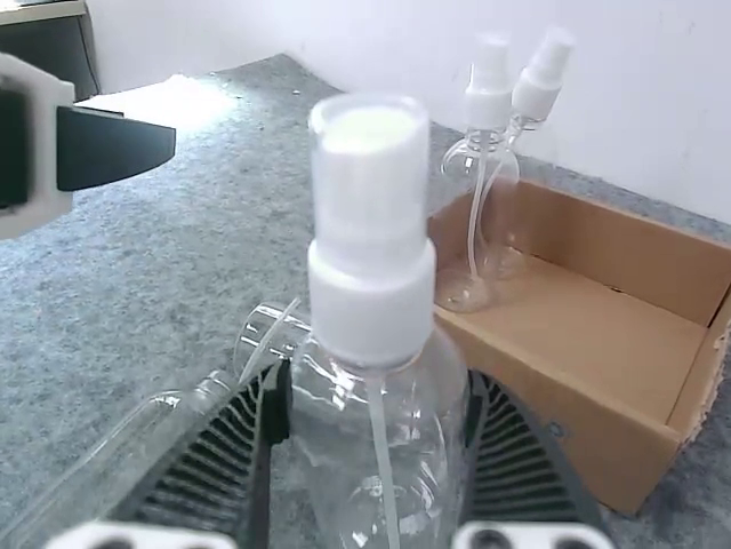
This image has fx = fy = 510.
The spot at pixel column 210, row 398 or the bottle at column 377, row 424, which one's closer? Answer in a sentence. Weighing the bottle at column 377, row 424 against the spot at pixel column 210, row 398 for camera distance, the nearer is the bottle at column 377, row 424.
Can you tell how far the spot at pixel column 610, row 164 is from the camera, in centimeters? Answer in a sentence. Looking through the camera, the spot at pixel column 610, row 164 is about 47.7cm away.
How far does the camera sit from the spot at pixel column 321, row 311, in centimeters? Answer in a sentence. The depth of the spot at pixel column 321, row 311 is 10.9cm.
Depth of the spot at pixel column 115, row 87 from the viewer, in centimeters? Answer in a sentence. The range from the camera to the spot at pixel column 115, row 87 is 115.4cm.
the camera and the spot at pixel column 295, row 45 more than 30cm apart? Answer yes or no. yes
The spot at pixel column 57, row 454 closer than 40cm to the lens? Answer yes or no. yes
